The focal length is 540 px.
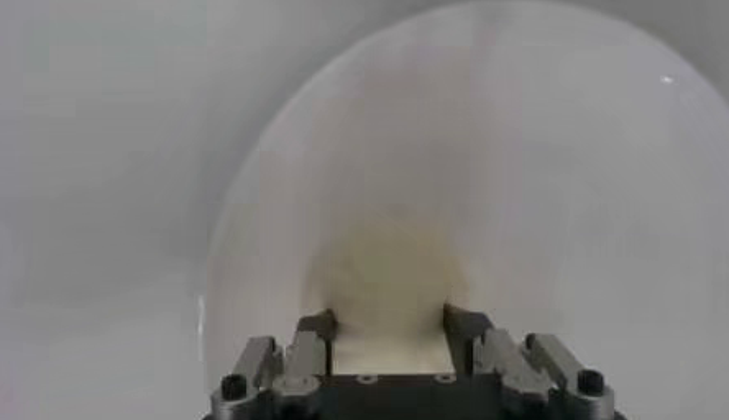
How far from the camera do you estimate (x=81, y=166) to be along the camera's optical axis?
252mm

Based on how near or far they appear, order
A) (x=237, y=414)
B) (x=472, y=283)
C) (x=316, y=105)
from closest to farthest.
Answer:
(x=237, y=414), (x=316, y=105), (x=472, y=283)

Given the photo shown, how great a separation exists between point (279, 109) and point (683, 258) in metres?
0.23

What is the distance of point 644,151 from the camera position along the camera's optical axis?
0.933 feet

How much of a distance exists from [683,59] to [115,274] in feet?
0.98

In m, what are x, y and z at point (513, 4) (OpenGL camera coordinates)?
(0.071, 0.098, -0.255)

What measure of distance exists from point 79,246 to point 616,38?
27.9 cm

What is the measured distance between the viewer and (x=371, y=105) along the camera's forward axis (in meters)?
0.26

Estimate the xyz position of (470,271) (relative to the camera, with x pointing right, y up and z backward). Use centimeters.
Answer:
(5.5, -3.2, -28.0)

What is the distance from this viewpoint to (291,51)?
0.26 metres

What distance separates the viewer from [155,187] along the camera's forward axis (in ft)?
0.84

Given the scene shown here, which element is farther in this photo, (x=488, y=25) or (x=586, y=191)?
(x=586, y=191)

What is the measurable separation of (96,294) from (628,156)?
0.28m

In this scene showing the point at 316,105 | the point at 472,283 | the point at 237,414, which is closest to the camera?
the point at 237,414

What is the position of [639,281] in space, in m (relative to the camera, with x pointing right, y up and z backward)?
(0.151, -0.039, -0.295)

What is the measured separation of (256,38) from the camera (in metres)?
0.26

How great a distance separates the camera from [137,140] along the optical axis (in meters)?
0.26

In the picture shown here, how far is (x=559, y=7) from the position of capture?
0.26 metres

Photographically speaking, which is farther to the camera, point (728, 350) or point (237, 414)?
point (728, 350)

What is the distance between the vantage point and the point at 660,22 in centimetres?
29.3

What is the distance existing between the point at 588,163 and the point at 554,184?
0.072 feet

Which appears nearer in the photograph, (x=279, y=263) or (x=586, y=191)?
(x=279, y=263)

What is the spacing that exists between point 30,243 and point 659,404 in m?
0.34
